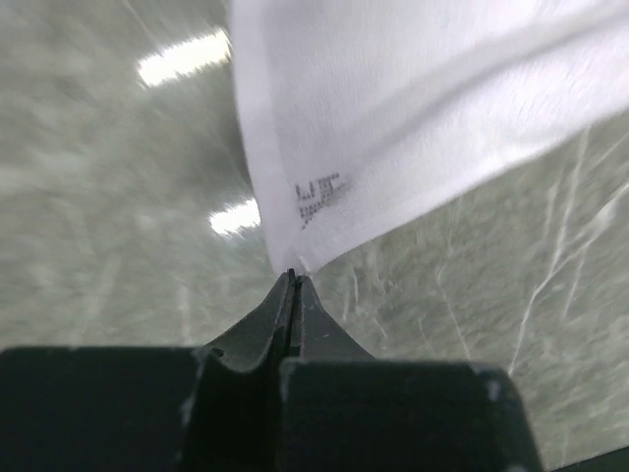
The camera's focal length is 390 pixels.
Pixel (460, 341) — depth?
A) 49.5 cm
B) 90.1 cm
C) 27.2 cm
C)
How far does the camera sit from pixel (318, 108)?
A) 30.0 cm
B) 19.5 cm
B)
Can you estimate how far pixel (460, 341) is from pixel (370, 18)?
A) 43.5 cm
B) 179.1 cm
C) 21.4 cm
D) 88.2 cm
C)
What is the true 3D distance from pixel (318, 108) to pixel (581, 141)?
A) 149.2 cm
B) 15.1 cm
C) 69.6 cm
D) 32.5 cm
B)
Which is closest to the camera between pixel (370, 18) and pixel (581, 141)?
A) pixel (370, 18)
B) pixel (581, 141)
A)
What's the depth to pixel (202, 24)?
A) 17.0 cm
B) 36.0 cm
A)
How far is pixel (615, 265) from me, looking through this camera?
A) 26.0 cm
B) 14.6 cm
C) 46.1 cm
A)
